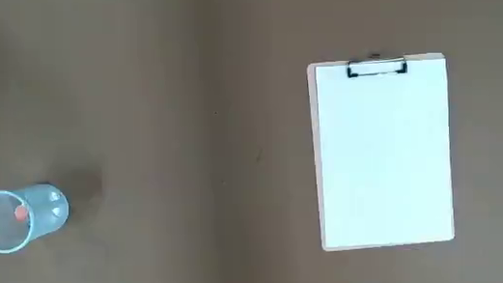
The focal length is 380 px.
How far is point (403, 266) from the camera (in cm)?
62.6
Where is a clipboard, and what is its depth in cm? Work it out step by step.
Location: (383, 153)
Edges: (376, 60), (391, 245)
Span in the image = √((391 − 376)² + (245 − 60)²) = 186 px
Real span ≈ 30.6 cm
Distance from the camera = focal length × real span ÷ span in the image = 380 × 30.6 ÷ 186 = 62.5 cm
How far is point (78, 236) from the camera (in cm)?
62.4
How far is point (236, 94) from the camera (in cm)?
61.0
